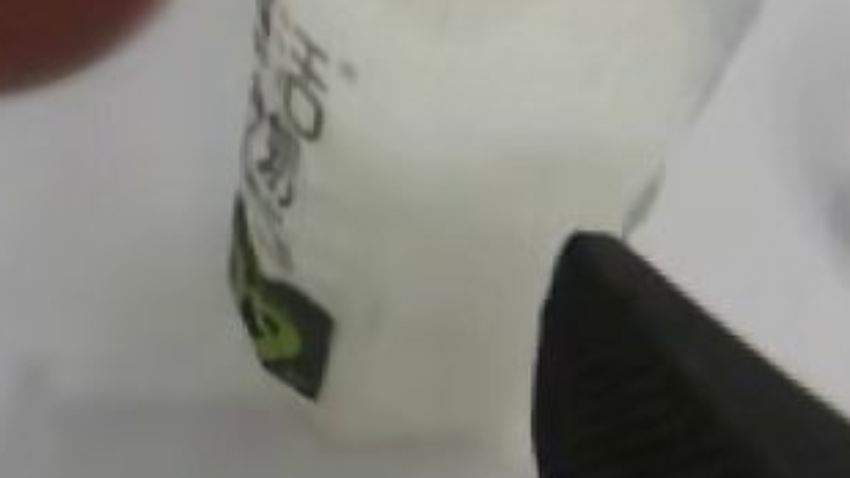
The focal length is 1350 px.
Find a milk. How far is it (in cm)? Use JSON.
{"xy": [491, 42], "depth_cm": 13.4}
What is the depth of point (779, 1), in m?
0.270
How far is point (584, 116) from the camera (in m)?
0.140
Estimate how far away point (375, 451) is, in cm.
20.3
